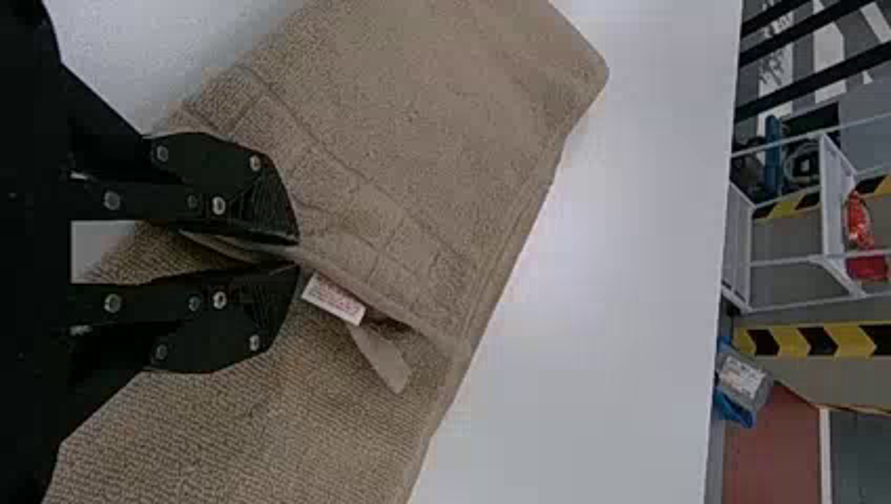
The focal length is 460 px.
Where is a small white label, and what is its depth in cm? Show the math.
Location: (322, 292)
Opposite edges: (307, 284), (362, 312)
Size in the image = √((362 − 307)² + (312 − 284)²) = 62 px
True size ≈ 2.8 cm
Depth = focal length × true size ÷ size in the image = 460 × 2.8 ÷ 62 = 20.8 cm
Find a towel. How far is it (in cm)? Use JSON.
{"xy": [410, 101], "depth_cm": 25.9}
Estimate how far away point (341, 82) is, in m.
0.239
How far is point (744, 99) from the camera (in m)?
2.506
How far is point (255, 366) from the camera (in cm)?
19.9
